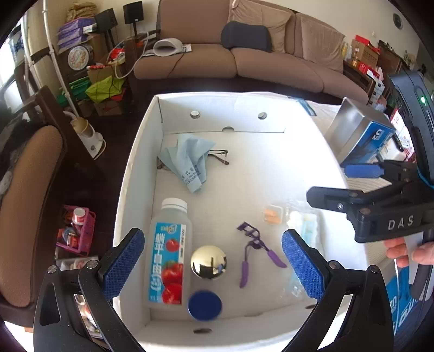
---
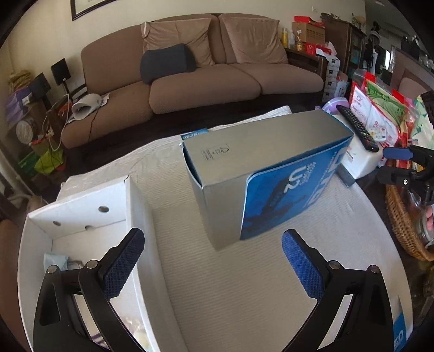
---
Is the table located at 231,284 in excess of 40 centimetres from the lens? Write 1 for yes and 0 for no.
0
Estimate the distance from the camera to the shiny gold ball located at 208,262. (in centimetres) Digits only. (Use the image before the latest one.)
19.4
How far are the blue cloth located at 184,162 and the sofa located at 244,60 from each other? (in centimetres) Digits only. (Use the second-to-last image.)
93.4
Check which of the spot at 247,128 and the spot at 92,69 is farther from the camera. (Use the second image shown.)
spot at 92,69
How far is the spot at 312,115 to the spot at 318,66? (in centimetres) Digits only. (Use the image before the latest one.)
113.1
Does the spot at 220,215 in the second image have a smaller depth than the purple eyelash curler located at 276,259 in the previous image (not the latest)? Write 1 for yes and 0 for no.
1
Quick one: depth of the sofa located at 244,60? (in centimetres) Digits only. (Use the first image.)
83.3
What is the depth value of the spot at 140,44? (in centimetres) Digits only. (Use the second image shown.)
91.5
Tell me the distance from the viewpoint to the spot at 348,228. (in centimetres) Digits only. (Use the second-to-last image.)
18.1
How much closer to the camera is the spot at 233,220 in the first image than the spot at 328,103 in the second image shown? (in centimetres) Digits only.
13.3
